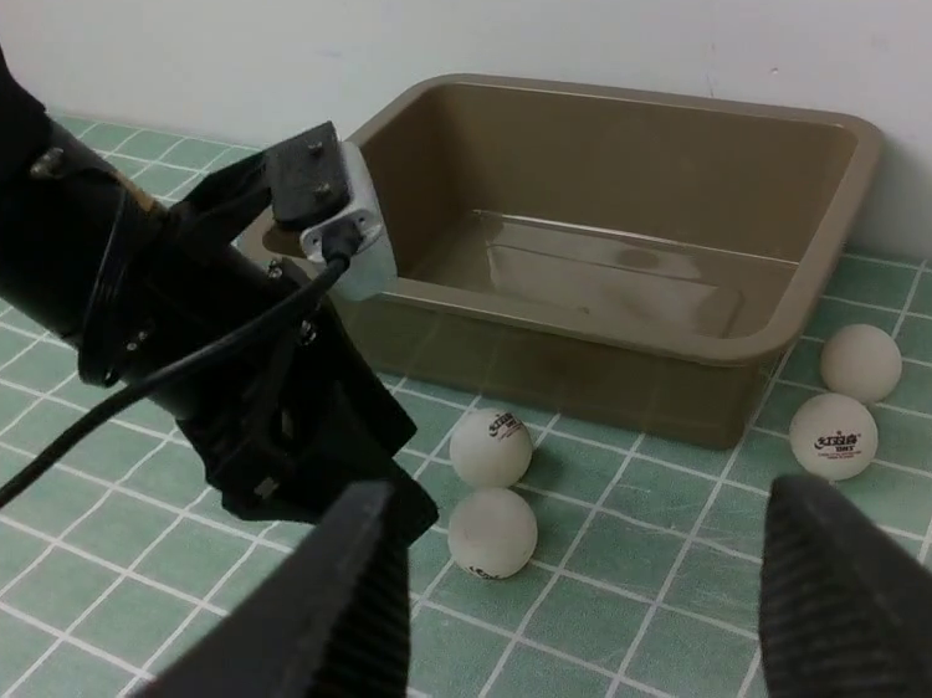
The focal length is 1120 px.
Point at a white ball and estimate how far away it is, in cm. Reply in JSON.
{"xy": [490, 522], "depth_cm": 50.5}
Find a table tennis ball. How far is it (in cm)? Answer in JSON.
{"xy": [860, 358], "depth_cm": 55.6}
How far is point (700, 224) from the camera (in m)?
0.694
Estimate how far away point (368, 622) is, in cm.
9.7
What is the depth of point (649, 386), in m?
0.534
